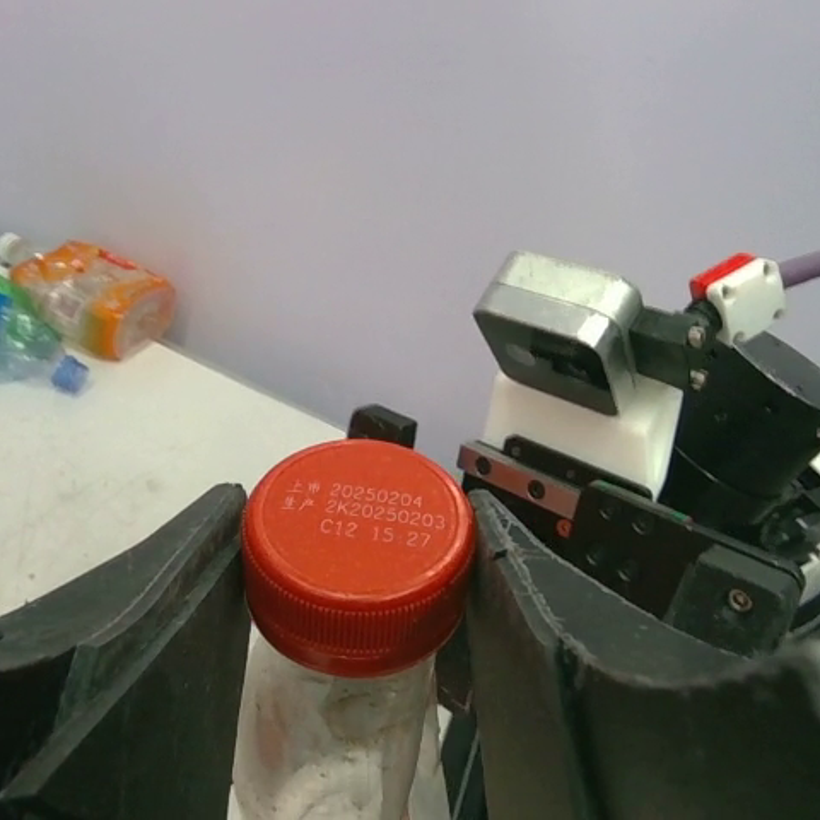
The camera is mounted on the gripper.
1. If the fingers spread to 3.8 inches, is the orange bottle @ 106,303 too wide for them?
Yes.
2. In the image, should the orange bottle @ 106,303 move up or down to reach the red-capped bottle @ 357,513?
down
3. Compared with the orange bottle @ 106,303, is the red-capped bottle @ 357,513 on the right or the left in the picture?
right
4. Okay, so there's the orange bottle @ 106,303. Is the red-capped bottle @ 357,513 closer to the camera than that, or farther?
closer
